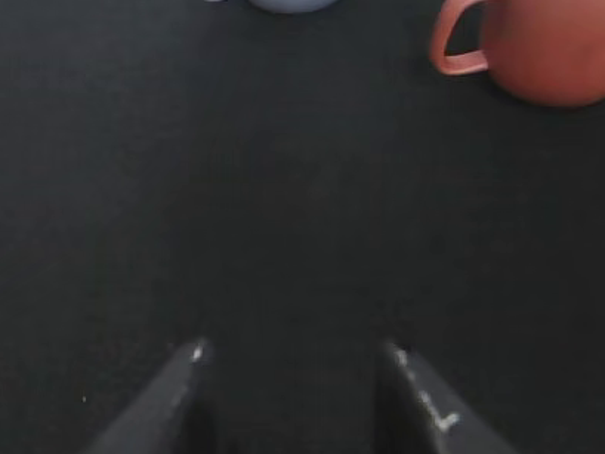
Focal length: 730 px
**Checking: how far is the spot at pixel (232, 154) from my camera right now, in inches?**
Approximately 16.0 inches.

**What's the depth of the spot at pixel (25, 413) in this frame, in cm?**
30.9 centimeters or so.

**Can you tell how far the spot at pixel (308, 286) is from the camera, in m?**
The camera is 0.346 meters from the spot at pixel (308, 286).

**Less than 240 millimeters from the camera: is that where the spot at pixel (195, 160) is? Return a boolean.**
false

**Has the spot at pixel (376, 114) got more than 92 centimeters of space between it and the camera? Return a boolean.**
false

